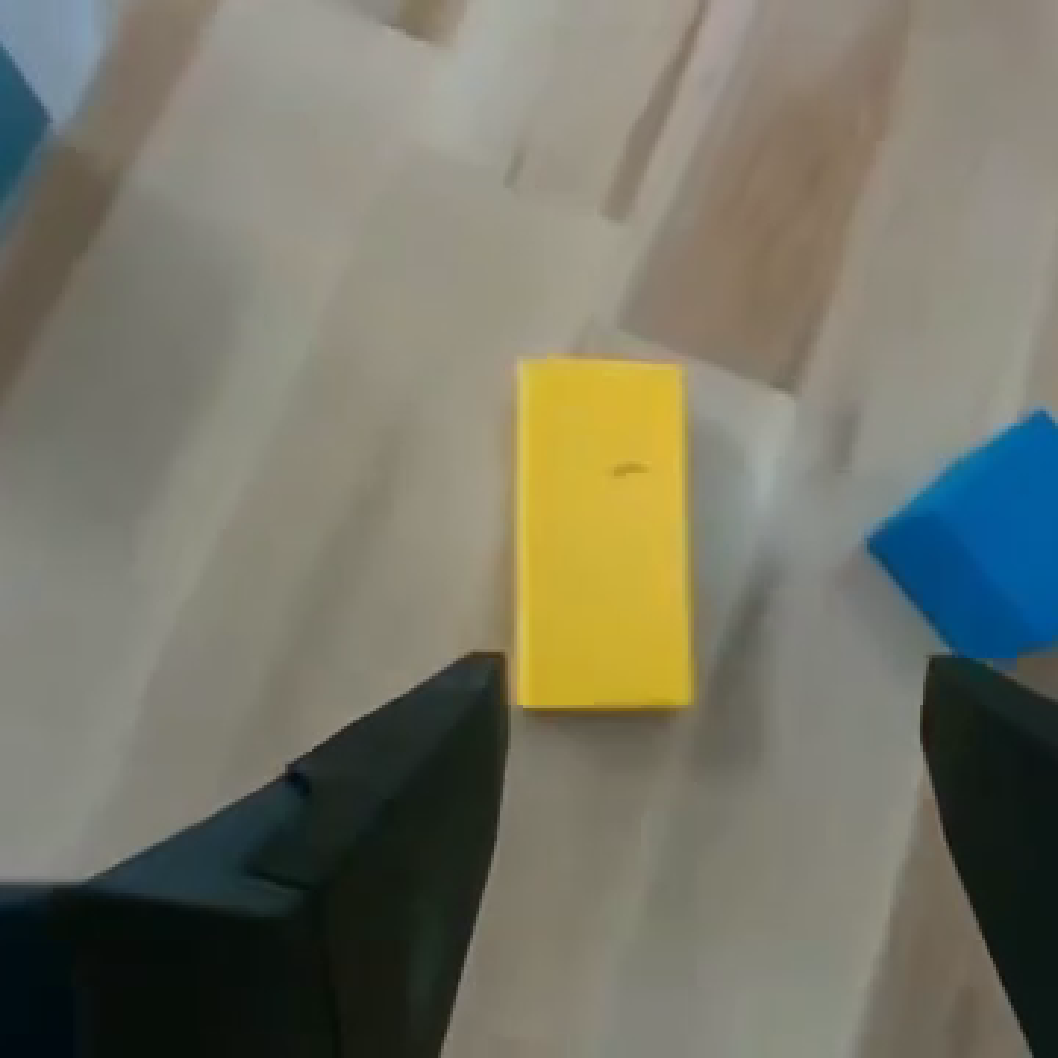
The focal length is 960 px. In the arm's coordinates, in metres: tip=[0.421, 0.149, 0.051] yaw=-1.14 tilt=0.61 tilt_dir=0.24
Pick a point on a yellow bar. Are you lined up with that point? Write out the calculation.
Yellow bar: pixel (603, 536)
Spot straight below the gripper: (658, 731)
Error right in the picture ≈ -0.012 m
Error up in the picture ≈ 0.032 m
Picture right, in the arm's axes = (cos(yaw), sin(yaw)) = (cos(-1.14), sin(-1.14)) = (0.418, -0.909)
Picture up, in the arm's axes = (-sin(yaw), cos(yaw)) = (0.909, 0.418)
Move = error right × picture right + error up × picture up = -0.012 × (0.418, -0.909) + 0.032 × (0.909, 0.418) = (0.024, 0.024) m
New position = tip + move = (0.421, 0.149) + (0.024, 0.024) = (0.445, 0.173) m
Distance to move = √(0.024² + 0.024²) = 0.034 m
Lined up (within 0.02 m)? 0.034 ≥ 0.02, so no
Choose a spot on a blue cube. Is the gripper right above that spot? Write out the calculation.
Blue cube: pixel (1015, 530)
Spot straight below the gripper: (658, 731)
Error right in the picture ≈ 0.056 m
Error up in the picture ≈ 0.031 m
Picture right, in the arm's axes = (cos(yaw), sin(yaw)) = (cos(-1.14), sin(-1.14)) = (0.418, -0.909)
Picture up, in the arm's axes = (-sin(yaw), cos(yaw)) = (0.909, 0.418)
Move = error right × picture right + error up × picture up = 0.056 × (0.418, -0.909) + 0.031 × (0.909, 0.418) = (0.052, -0.038) m
New position = tip + move = (0.421, 0.149) + (0.052, -0.038) = (0.473, 0.111) m
Distance to move = √(0.052² + (-0.038)²) = 0.064 m
Lined up (within 0.02 m)? 0.064 ≥ 0.02, so no
